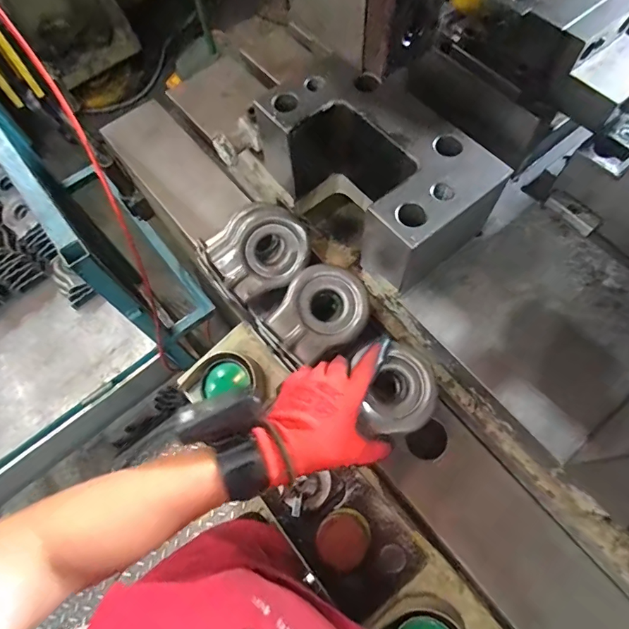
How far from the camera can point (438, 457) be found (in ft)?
1.730

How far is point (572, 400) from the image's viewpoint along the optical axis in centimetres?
41.3

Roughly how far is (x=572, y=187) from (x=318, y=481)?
0.448 metres

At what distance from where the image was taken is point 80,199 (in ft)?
3.861

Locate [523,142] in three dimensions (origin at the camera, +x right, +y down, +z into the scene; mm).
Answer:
(228, -187, 470)

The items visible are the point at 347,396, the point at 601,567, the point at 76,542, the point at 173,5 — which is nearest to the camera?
the point at 76,542

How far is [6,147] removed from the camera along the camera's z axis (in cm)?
82.5

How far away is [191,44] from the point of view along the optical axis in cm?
225.1

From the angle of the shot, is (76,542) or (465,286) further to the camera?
(465,286)

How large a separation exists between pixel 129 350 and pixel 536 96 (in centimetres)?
92.6

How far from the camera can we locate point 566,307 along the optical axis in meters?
0.446

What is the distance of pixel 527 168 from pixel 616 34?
14.4 cm

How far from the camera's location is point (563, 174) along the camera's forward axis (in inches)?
18.78

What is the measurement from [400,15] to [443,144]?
185 millimetres

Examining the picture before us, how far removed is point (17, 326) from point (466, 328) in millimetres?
1044

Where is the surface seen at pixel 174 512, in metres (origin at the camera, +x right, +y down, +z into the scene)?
(-0.112, 0.158, 0.344)

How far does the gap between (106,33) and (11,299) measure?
1788 millimetres

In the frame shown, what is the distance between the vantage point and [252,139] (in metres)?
0.538

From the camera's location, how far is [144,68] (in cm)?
229.6

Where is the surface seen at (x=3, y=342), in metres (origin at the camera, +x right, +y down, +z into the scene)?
(-0.736, 0.066, 1.023)

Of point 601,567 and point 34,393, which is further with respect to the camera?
point 34,393

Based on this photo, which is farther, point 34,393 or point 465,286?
point 34,393

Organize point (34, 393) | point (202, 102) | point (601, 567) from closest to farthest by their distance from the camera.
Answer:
point (601, 567) < point (202, 102) < point (34, 393)
